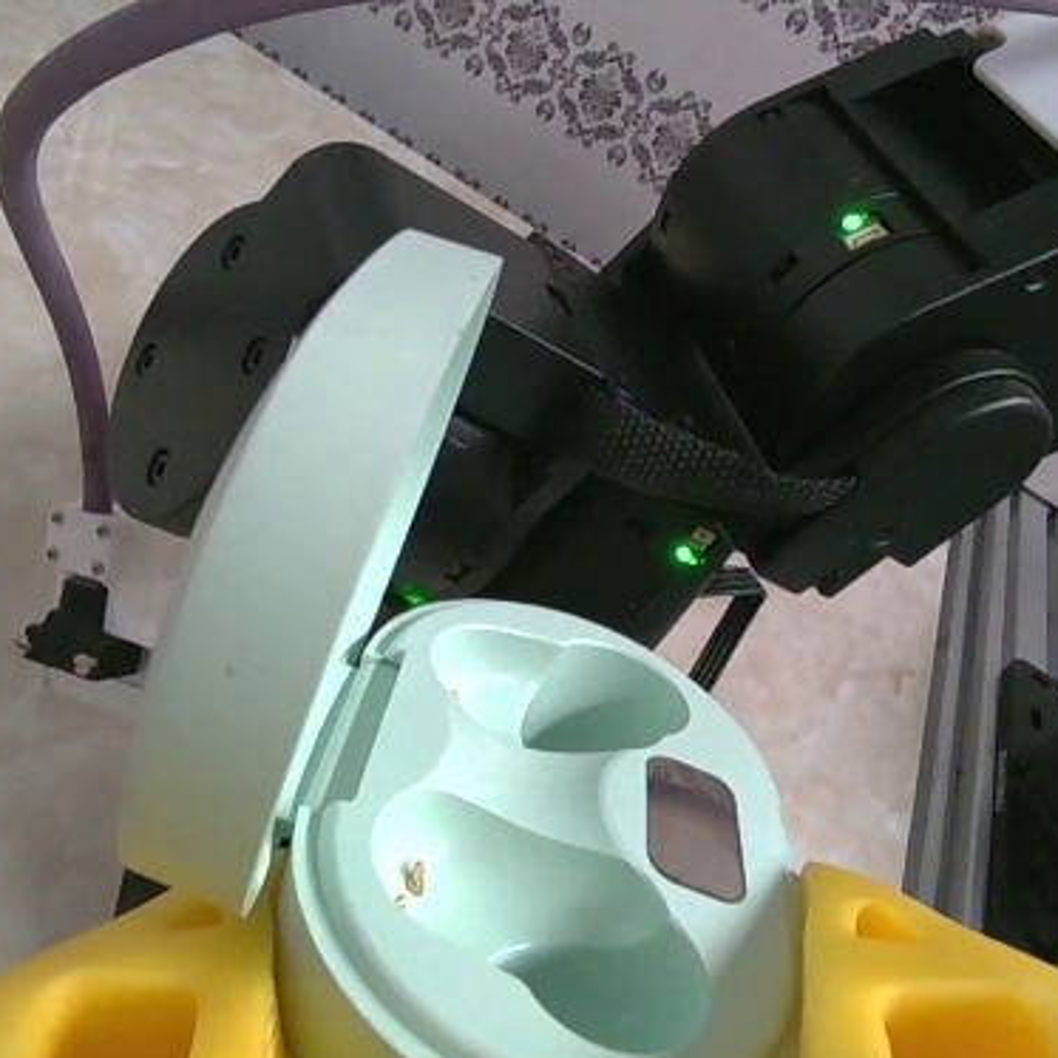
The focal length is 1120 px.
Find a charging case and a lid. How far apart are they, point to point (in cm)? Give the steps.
Charging case: pixel (537, 911), depth ≈ 8.1 cm
Lid: pixel (321, 477), depth ≈ 7.0 cm
Offset in the image plane ≈ 3.4 cm
Depth offset = 8.1 - 7.0 = 1.1 cm
Straight-line distance = sqrt(offset in the image plane^2 + depth offset^2) = sqrt(3.4^2 + 1.1^2) = 3.6 cm
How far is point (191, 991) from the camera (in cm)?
6.9
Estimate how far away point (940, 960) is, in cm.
7.3
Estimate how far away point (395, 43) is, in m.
0.785
